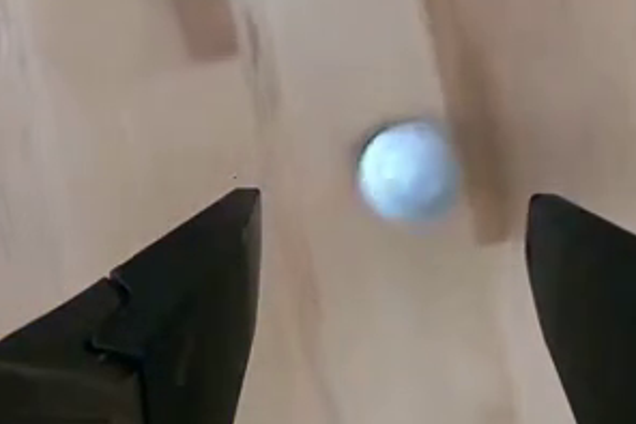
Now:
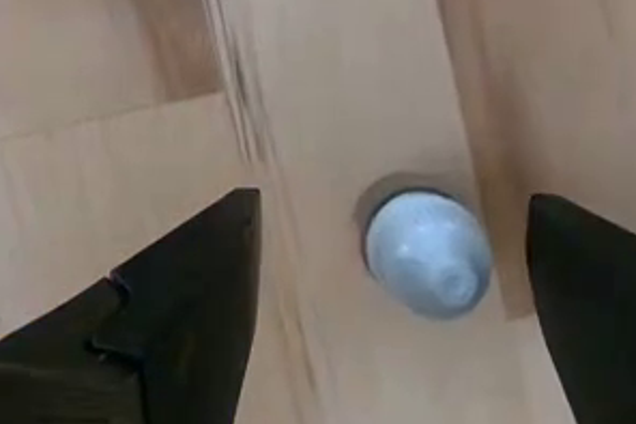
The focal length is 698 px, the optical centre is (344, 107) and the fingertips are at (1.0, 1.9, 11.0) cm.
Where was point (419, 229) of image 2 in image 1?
[402, 163]
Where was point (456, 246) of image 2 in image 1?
[434, 177]
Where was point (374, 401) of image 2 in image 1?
[366, 311]
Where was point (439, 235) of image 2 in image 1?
[419, 168]
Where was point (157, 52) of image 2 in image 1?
[185, 24]
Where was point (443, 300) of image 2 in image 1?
[424, 222]
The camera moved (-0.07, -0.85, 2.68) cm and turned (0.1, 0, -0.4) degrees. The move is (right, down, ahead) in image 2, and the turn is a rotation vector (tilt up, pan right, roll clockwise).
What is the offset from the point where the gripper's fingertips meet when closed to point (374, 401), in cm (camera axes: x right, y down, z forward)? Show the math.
In image 1: (366, 311)
Lens distortion: small
With the camera's turn undone = (366, 311) rotated by (-0.1, 0, 0.4) degrees = (365, 312)
Shift in y = 312 - 401 = -89 px
Pixels from centre = 312 - 107 = 205 px
Depth = (focal length * move down - pixels from centre * move ahead) / shift = (698 * (-0.85) - 205 * 2.68) / (-89) = (-593.3 - 549.4) / (-89) = -1142.7 / (-89) = 12.8 cm
Right of the camera = (x - centre x) * depth / focal length = (374 - 344) * 12.8 / 698 = 0.6 cm
Down from the camera = (y - centre y) * depth / focal length = (401 - 107) * 12.8 / 698 = 5.4 cm
From the fingertips = (right, down, depth) - fingertips = (0.6, 5.4, 12.8) - (1.0, 1.9, 11.0) = (-0.4, 3.5, 1.8) cm
Between the fingers? no
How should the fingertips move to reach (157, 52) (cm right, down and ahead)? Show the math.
In image 1: (185, 24)
Lens distortion: small
With the camera's turn undone = (185, 24) rotated by (-0.1, 0, 0.4) degrees = (186, 24)
Shift in x = 186 - 157 = 29 px
Pixels from centre = 186 - 344 = -158 px
Depth = (focal length * move right - pixels from centre * move ahead) / shift = (698 * (-0.07) - (-158) * 2.68) / 29 = (-48.86 - (-423.44)) / 29 = 374.58 / 29 = 12.9 cm
Right of the camera = (x - centre x) * depth / focal length = (157 - 344) * 12.9 / 698 = -3.5 cm
Down from the camera = (y - centre y) * depth / focal length = (52 - 107) * 12.9 / 698 = -1.0 cm
From the fingertips = (right, down, depth) - fingertips = (-3.5, -1.0, 12.9) - (1.0, 1.9, 11.0) = (-4.5, -2.9, 1.9) cm
Between the fingers? no
